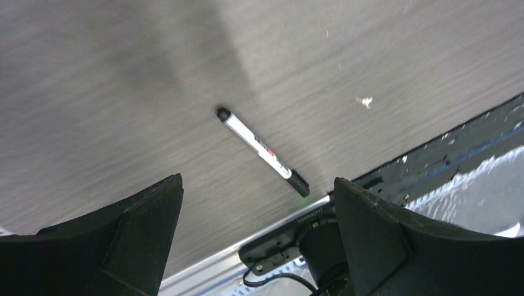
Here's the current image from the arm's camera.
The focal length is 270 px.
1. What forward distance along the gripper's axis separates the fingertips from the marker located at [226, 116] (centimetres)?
7.0
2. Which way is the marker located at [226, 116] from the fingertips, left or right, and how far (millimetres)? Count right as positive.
-25
